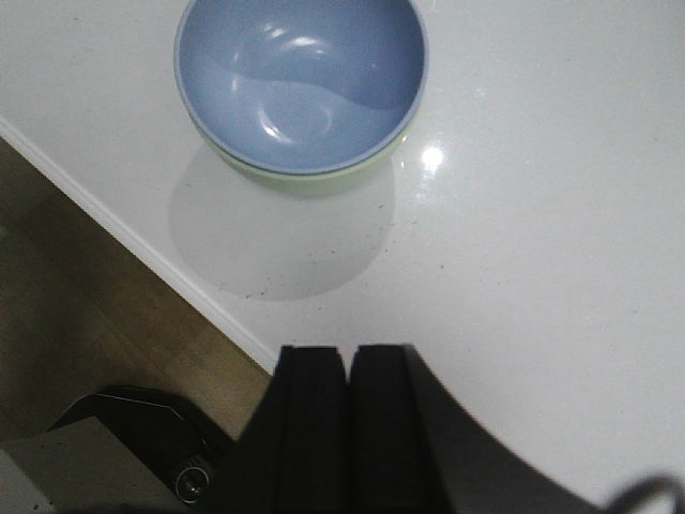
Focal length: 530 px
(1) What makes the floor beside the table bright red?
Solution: It isn't red; it's brown.
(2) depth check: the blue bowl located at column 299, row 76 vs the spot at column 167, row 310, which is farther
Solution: The spot at column 167, row 310 lies farther out.
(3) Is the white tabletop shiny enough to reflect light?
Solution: Yes, it reflects light.
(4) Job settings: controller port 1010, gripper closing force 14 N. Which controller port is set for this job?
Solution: The controller port is set to 1010.
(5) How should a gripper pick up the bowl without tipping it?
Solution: Pinch the rim gently and lift it level.
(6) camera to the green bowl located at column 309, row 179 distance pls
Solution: Depth: 27.1 centimetres.
